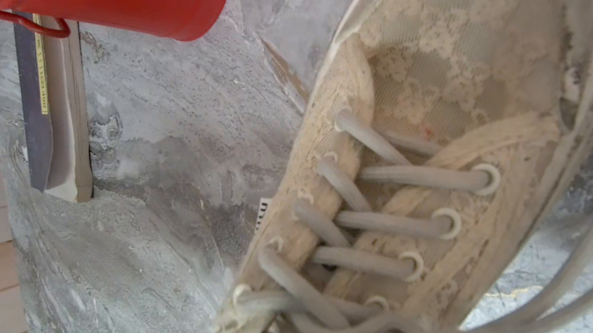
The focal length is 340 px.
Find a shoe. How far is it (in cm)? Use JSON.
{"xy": [477, 64], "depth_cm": 11.9}
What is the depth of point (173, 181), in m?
0.265
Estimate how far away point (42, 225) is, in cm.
41.9
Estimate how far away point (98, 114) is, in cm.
31.5
